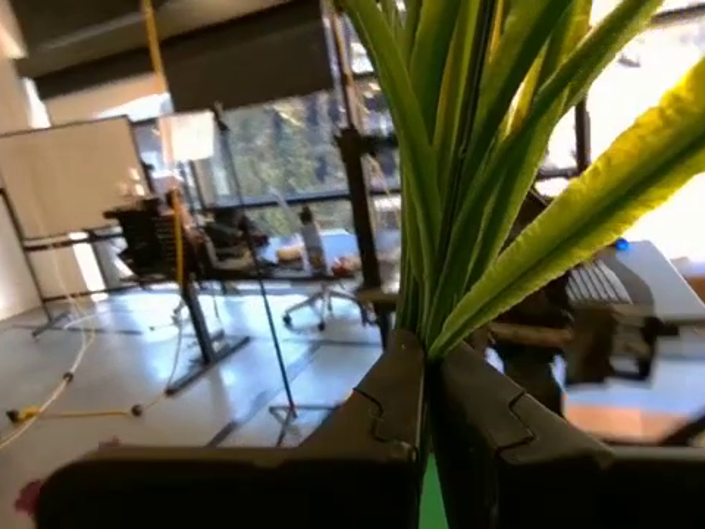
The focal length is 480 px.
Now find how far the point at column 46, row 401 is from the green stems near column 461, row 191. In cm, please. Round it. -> 374 cm.
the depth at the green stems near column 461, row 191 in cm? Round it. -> 9 cm.
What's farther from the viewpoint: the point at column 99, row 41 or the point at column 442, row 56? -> The point at column 99, row 41.
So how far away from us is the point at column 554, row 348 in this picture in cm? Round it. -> 35 cm.
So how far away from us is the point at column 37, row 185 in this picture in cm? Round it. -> 400 cm.
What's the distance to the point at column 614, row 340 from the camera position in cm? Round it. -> 33 cm.
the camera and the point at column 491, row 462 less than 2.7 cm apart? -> No.
